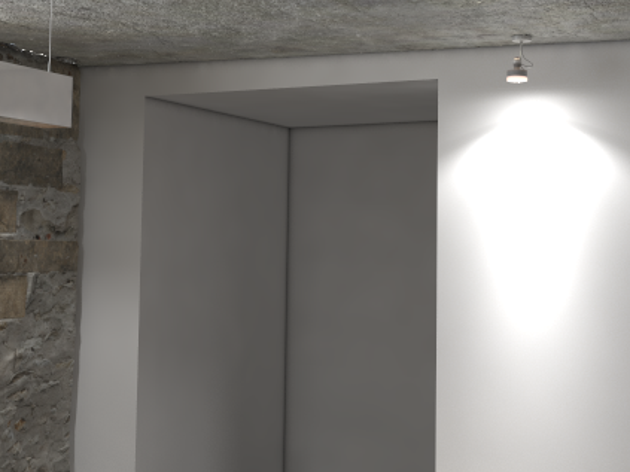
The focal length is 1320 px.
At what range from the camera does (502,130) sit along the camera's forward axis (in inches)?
193

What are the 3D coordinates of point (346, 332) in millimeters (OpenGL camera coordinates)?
(159, -479, -6641)

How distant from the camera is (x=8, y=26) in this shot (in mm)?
4719

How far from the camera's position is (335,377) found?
6661 millimetres

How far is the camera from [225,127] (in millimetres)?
6189

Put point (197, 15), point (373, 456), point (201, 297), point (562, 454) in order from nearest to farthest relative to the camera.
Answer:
point (197, 15) → point (562, 454) → point (201, 297) → point (373, 456)

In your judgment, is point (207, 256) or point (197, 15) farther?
point (207, 256)

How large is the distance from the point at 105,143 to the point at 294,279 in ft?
4.92

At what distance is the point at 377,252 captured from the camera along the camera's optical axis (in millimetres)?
6582

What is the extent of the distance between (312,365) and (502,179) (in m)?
2.13

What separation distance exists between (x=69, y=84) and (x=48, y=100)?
0.09 meters

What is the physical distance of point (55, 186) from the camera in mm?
5488

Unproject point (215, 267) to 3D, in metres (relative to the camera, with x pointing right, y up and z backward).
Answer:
(-0.45, -0.14, -6.12)

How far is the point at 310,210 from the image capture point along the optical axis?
22.1 feet

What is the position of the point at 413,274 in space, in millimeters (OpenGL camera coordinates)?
(484, -190, -6499)

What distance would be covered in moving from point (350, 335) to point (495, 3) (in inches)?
112

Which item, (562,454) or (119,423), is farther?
(119,423)

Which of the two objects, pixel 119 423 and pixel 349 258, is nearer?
pixel 119 423

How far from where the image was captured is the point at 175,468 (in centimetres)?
582

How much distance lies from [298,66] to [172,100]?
699 mm

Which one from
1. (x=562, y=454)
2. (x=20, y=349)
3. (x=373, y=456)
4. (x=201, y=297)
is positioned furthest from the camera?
(x=373, y=456)

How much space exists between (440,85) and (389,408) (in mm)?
2084

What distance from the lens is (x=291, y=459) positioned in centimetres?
675
